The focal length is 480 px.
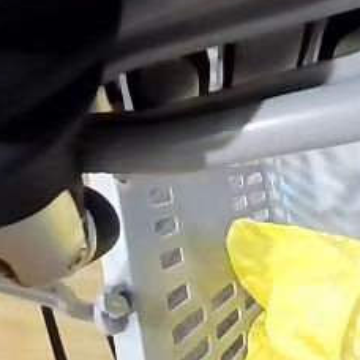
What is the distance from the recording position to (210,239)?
25.0 centimetres

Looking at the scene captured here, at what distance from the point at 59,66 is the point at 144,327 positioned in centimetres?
16.4

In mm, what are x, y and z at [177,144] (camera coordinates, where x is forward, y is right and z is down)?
(74, 0, -6)

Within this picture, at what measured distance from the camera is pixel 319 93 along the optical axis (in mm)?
65

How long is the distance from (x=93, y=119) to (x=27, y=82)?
0.029 metres

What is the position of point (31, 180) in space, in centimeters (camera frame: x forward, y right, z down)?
(6.5, -2.1, 0.0)

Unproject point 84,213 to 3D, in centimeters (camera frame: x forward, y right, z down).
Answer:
(9.6, -1.9, 0.7)

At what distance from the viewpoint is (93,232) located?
108 mm

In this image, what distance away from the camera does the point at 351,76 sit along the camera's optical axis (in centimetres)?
6.4

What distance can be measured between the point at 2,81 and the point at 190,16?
0.023 m

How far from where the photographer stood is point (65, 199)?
8.0cm

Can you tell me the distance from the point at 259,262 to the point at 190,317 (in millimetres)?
50

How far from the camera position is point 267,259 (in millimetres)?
260

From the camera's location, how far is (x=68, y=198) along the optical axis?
8.0 cm

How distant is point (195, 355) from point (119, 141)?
180 mm

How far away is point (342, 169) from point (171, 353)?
0.178 meters

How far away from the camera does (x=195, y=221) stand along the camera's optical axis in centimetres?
24.4

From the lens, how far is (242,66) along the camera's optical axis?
0.276ft
